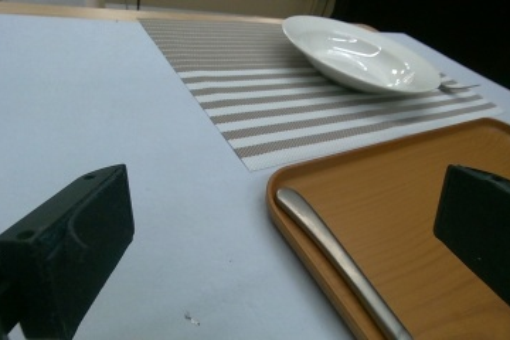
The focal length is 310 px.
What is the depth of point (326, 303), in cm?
16.5
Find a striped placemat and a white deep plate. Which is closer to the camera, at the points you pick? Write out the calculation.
Striped placemat: at (289, 118), depth ≈ 30.0 cm
White deep plate: at (356, 57), depth ≈ 45.6 cm
Compare the depths: 30.0 < 45.6
Closer: striped placemat
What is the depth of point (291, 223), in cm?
19.6
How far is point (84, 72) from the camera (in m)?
0.28
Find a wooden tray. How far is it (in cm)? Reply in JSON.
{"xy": [370, 187], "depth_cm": 24.3}
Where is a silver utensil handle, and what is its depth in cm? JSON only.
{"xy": [291, 201], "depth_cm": 20.1}
